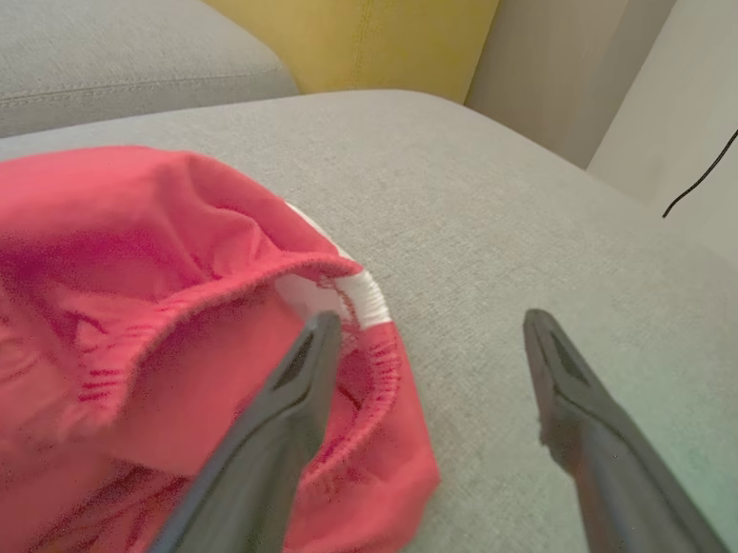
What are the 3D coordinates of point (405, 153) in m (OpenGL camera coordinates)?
(0.032, 0.106, -0.405)

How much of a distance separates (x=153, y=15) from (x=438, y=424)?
0.63 m

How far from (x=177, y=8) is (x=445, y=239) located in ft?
1.86

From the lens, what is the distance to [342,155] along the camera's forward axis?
37.5 cm

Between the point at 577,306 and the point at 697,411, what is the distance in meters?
0.09

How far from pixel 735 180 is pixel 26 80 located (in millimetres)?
988

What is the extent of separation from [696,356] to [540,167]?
0.25 metres

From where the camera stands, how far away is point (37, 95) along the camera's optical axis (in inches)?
17.03

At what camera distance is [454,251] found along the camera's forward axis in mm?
296

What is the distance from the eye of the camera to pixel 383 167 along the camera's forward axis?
14.66 inches

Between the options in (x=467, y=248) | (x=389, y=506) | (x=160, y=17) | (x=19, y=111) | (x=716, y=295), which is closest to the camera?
(x=389, y=506)

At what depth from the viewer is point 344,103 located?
48.6cm

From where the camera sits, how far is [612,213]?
415mm

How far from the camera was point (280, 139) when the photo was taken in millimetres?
379

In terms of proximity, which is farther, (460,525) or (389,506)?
(460,525)

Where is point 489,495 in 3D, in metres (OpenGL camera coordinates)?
(0.047, -0.087, -0.177)

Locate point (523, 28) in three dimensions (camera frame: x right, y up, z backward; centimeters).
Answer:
(24.0, 39.0, -70.8)

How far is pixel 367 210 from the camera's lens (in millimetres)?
312

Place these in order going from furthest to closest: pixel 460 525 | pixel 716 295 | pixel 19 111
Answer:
pixel 19 111
pixel 716 295
pixel 460 525

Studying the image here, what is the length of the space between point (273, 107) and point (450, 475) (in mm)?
367

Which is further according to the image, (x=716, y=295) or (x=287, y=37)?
(x=287, y=37)

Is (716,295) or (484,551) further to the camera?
(716,295)

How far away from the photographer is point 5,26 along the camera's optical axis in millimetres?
466
